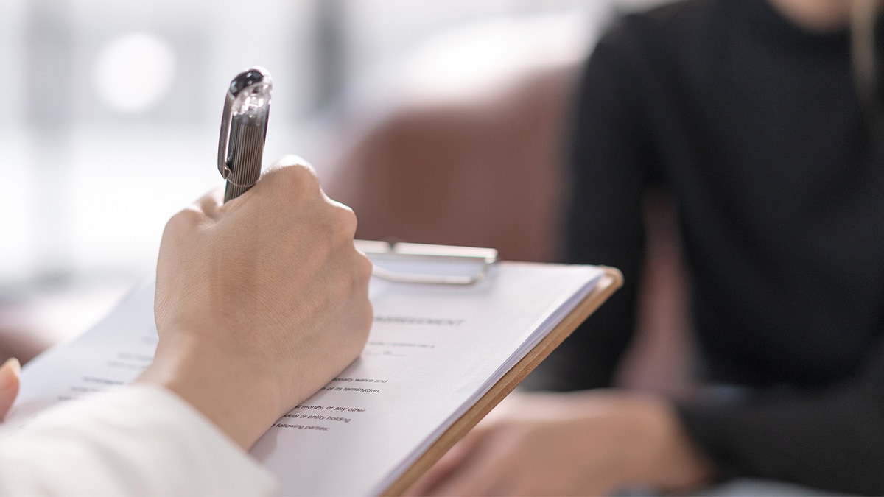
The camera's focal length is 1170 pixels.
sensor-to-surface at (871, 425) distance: 646mm
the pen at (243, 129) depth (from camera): 438mm
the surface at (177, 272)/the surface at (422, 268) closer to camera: the surface at (177, 272)
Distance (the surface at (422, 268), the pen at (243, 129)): 136mm
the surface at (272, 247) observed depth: 433mm
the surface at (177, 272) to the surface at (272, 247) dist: 37mm
